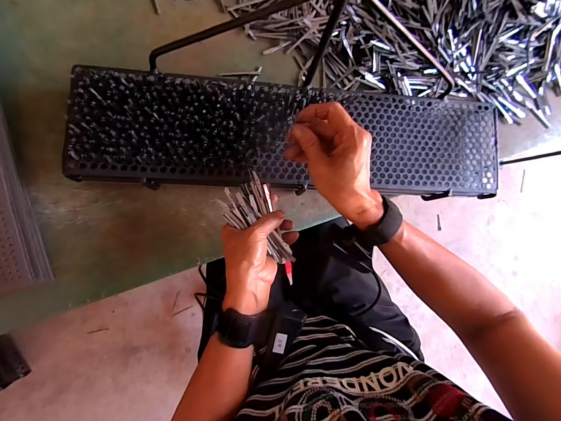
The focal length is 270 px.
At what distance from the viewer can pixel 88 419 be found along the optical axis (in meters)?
0.882

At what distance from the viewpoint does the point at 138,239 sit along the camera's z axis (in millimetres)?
401

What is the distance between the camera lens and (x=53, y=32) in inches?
16.15

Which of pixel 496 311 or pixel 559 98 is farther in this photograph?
pixel 559 98

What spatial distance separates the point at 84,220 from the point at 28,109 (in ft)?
0.592

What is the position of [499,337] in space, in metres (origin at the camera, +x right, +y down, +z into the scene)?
(0.217, 0.126, 0.271)

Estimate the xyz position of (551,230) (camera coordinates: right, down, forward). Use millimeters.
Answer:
(1113, 81, 1120)

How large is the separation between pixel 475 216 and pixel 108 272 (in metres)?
1.243

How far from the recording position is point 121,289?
0.395m

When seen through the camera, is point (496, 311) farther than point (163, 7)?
No

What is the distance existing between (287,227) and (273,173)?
0.079 m

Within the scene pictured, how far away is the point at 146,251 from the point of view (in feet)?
1.308

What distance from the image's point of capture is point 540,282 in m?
1.108

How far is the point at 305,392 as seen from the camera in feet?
0.866

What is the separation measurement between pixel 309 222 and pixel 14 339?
99.1 centimetres

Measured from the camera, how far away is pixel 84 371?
0.885m

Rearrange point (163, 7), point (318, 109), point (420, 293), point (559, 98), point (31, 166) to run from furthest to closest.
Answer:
point (559, 98), point (163, 7), point (31, 166), point (420, 293), point (318, 109)

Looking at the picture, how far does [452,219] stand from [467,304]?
93.9 centimetres

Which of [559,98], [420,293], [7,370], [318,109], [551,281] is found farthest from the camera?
[551,281]

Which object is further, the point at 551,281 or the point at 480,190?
the point at 551,281

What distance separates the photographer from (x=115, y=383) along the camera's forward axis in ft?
2.930

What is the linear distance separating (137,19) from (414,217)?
1.056 metres

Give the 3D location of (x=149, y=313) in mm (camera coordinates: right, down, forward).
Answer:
(-444, 349, 923)
